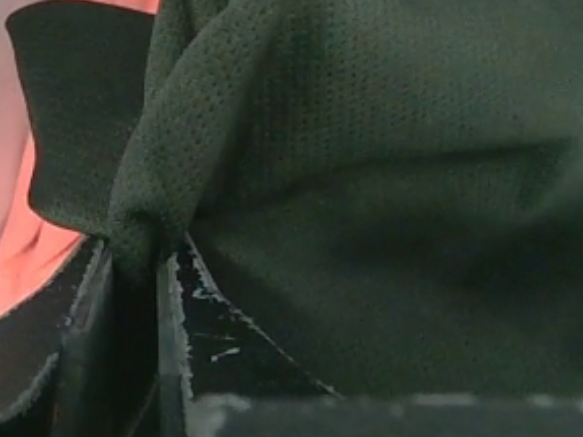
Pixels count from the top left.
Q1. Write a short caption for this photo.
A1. A worn black gripper pinches a fold of dark, finely textured fabric.

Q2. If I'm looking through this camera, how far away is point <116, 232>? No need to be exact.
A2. 133 millimeters.

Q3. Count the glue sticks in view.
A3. None are visible.

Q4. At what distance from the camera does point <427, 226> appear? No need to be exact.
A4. 207 millimeters.

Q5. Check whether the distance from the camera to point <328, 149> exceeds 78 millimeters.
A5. Yes.

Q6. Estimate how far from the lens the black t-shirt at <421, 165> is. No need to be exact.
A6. 200 millimeters.

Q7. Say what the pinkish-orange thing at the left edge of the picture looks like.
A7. It looks like a piece of soft, wrinkled cloth, partly hidden behind the darker material.

